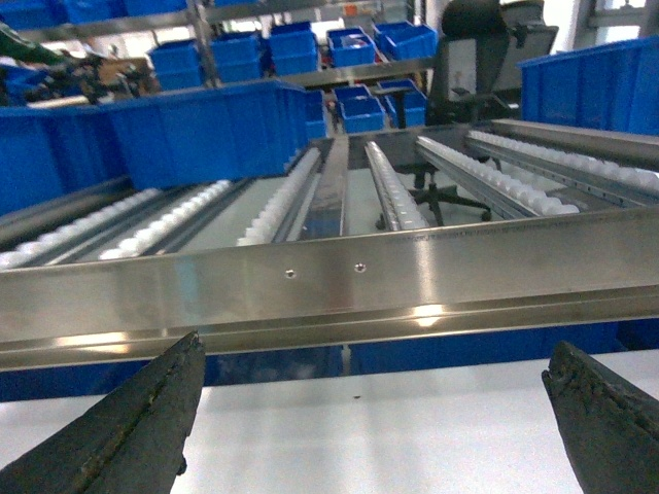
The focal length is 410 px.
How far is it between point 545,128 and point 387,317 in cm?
76.8

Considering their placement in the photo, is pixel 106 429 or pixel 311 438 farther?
pixel 311 438

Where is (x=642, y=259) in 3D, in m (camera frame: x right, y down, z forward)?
(0.240, 0.004, 0.324)

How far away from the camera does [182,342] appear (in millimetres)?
92

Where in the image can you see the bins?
(195, 130)

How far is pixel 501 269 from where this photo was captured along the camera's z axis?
1.081ft

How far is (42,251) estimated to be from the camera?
47.9cm

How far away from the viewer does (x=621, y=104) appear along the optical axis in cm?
77.9

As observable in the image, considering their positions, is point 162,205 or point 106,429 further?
point 162,205

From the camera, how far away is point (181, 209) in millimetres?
609

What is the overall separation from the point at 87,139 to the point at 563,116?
3.429ft

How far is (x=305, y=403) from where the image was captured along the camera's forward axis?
410 millimetres

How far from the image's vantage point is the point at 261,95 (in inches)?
30.54

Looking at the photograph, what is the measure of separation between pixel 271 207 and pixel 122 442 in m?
0.478

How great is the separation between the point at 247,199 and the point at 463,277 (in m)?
0.491

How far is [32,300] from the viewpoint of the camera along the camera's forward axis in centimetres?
35.3

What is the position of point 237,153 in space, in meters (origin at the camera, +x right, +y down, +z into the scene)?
(-0.203, -0.202, 0.820)

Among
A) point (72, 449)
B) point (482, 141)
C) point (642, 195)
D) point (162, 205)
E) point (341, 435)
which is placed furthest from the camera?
point (482, 141)
